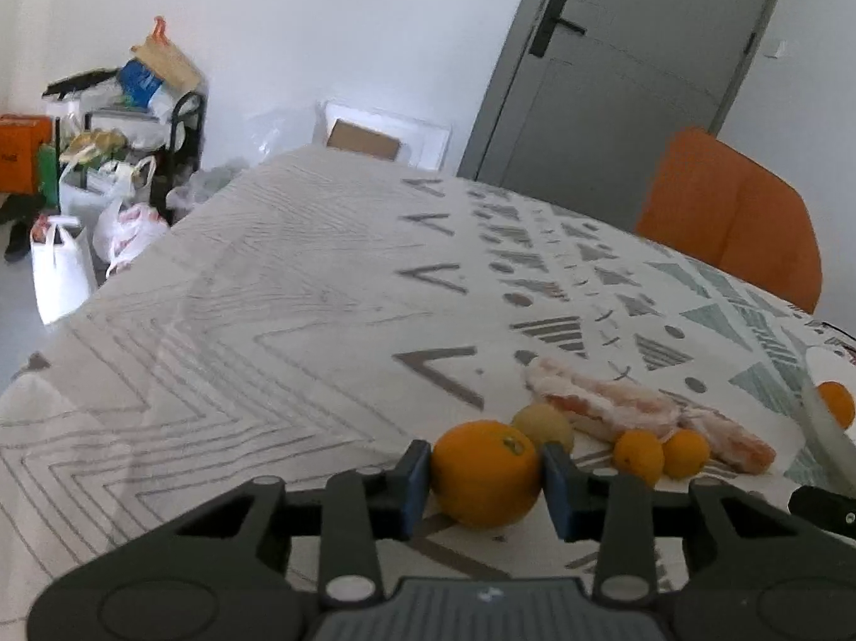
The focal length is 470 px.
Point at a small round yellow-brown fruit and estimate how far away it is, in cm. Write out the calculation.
Pixel: (544, 424)
Edges: (524, 407), (570, 451)
Apparent span = √((570 − 524)² + (451 − 407)²) = 64 px
True span ≈ 2.6 cm
Distance from the camera = focal length × true span ÷ apparent span = 470 × 2.6 ÷ 64 = 19.1 cm
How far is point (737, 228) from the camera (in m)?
0.798
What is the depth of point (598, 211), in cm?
172.8
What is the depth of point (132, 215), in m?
1.027
